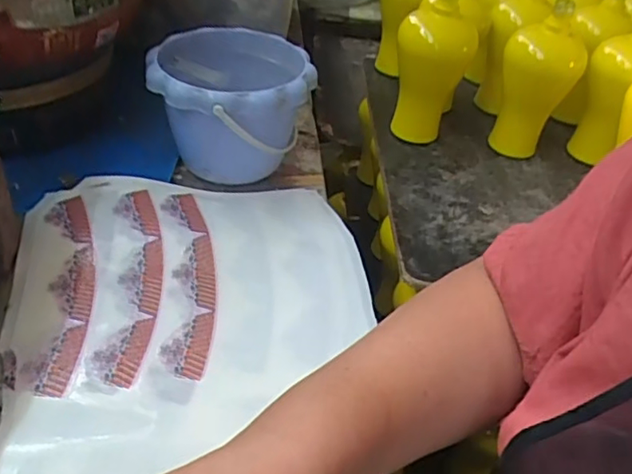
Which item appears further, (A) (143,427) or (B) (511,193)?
(B) (511,193)

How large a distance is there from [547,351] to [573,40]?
1.978ft

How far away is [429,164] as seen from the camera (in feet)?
2.724

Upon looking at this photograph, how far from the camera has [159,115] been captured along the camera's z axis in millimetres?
621

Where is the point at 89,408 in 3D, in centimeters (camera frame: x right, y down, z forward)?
(-14.7, 11.2, 38.0)

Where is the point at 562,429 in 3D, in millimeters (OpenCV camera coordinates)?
(99, 77, 235)

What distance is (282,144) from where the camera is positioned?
0.565 m

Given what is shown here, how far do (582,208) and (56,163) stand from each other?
489 millimetres

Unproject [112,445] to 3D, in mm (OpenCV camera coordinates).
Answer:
(-125, 128, 360)

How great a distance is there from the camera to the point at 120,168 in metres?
0.605

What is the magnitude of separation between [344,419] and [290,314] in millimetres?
217

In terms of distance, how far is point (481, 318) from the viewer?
0.324 meters

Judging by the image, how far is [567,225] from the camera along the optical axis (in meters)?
0.294

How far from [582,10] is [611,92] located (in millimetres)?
173

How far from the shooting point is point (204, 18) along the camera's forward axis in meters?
0.752

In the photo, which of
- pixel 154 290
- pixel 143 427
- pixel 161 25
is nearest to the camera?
pixel 143 427

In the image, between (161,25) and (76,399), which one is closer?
(76,399)

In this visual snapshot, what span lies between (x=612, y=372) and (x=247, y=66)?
48.2cm

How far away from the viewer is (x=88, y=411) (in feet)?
1.241

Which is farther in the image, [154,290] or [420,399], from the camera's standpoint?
[154,290]

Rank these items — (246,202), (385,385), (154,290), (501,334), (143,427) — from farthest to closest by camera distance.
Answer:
(246,202) > (154,290) > (143,427) > (501,334) > (385,385)

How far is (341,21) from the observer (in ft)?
8.047

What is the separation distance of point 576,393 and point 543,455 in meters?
0.034
